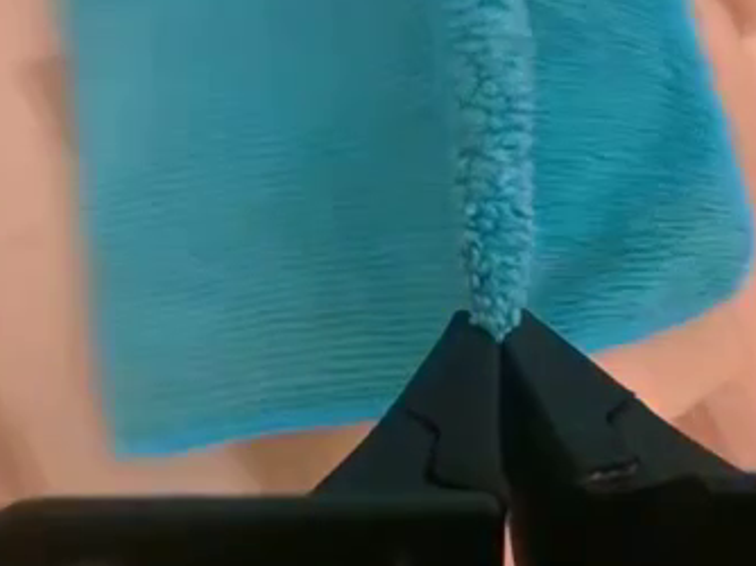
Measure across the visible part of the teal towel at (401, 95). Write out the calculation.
Real size ≈ 15.8 cm
Endpoints: (79, 130), (702, 64)
Size in pixels = sqrt((702 - 79)^2 + (130 - 64)^2) = 626 px
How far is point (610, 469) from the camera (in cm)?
6.2
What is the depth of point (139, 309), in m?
0.155
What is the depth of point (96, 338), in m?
0.153
